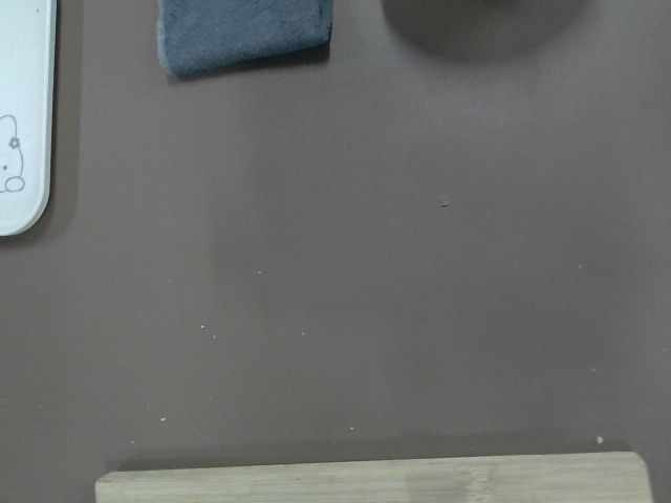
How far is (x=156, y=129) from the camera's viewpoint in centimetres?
35.0

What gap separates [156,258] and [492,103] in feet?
0.81

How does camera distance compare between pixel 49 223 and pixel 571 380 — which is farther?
pixel 49 223

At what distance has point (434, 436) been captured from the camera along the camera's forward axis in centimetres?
29.0

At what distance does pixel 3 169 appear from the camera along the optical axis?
37.6cm

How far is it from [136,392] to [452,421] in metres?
0.21

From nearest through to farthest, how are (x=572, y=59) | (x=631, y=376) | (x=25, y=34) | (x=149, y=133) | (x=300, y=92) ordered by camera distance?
(x=631, y=376), (x=572, y=59), (x=300, y=92), (x=149, y=133), (x=25, y=34)

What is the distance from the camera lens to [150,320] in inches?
13.33

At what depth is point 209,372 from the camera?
325mm

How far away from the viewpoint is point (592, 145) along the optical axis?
0.929 ft

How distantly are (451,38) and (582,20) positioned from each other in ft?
0.25

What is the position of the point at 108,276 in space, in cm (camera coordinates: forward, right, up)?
(34.9, -16.4, -1.9)

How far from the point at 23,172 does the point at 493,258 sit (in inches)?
13.81

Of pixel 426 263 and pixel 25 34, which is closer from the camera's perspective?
pixel 426 263

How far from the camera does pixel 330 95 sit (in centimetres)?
32.2

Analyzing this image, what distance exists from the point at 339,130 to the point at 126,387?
0.23m

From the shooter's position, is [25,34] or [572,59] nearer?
[572,59]

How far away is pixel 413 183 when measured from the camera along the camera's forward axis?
12.03 inches

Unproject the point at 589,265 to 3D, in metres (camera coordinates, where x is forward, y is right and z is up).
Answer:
(0.279, 0.146, -0.009)

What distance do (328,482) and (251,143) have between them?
0.728ft

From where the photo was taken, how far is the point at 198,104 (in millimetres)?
344

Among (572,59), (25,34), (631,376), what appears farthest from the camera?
(25,34)

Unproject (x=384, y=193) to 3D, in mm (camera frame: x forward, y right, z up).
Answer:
(309, 31, 36)
